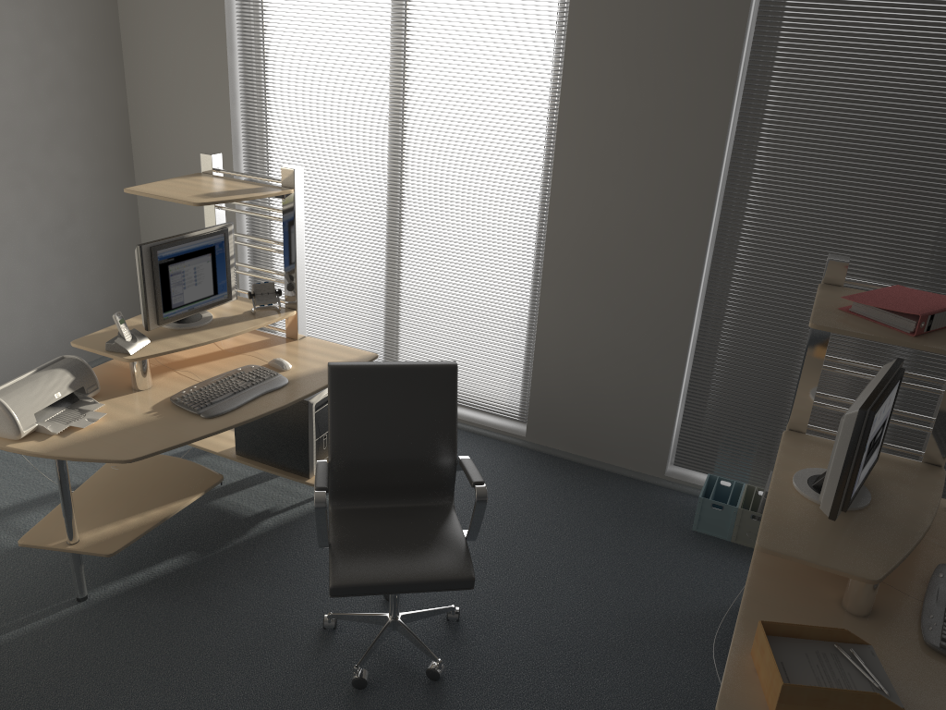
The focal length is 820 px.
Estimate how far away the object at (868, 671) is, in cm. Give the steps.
Opposite edges: (850, 649), (888, 695)
Actual size ≈ 15.3 cm
Size in the image = √((888 - 850)² + (695 - 649)²) = 60 px
Depth = focal length × actual size / size in the image = 820 × 15.3 / 60 = 209.1 cm
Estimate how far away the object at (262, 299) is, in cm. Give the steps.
Opposite edges: (247, 292), (282, 292)
Actual size ≈ 16.3 cm
Size in the image = 282 - 247 = 35 px
Depth = focal length × actual size / size in the image = 820 × 16.3 / 35 = 381.9 cm
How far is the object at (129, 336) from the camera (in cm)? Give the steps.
Opposite edges: (113, 314), (146, 345)
Actual size ≈ 18.8 cm
Size in the image = √((146 - 113)² + (345 - 314)²) = 45 px
Depth = focal length × actual size / size in the image = 820 × 18.8 / 45 = 342.6 cm
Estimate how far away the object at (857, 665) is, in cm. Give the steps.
Opposite edges: (835, 643), (886, 694)
Actual size ≈ 18.4 cm
Size in the image = √((886 - 835)² + (694 - 643)²) = 72 px
Depth = focal length × actual size / size in the image = 820 × 18.4 / 72 = 209.6 cm
